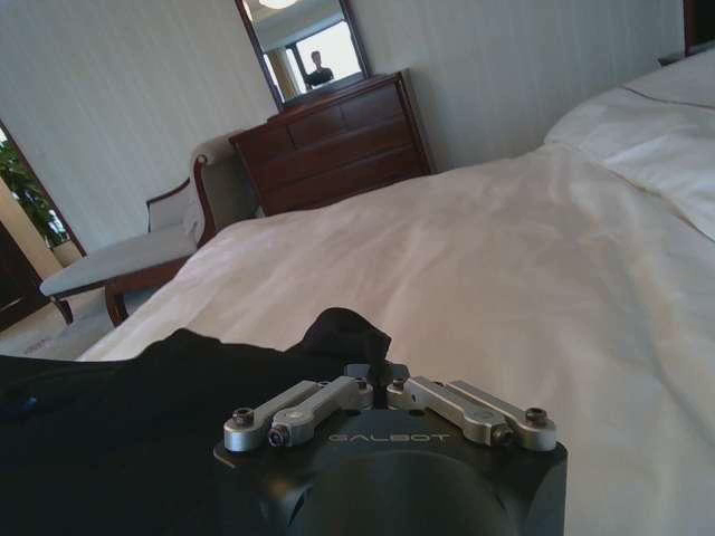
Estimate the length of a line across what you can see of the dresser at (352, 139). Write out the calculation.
Physical size ≈ 112.8 cm
Opposite edges: (247, 172), (416, 120)
Apparent size = sqrt((416 - 247)^2 + (172 - 120)^2) = 177 px
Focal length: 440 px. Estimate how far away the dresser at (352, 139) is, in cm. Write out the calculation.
Distance from the camera = focal length * physical size / apparent size = 440 * 112.8 / 177 = 280.4 cm
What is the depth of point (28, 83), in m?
3.382
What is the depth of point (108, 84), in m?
3.259
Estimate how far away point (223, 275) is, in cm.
95.5
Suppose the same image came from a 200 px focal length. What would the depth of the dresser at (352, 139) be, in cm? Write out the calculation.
Distance from the camera = focal length * physical size / apparent size = 200 * 112.8 / 177 = 127.5 cm
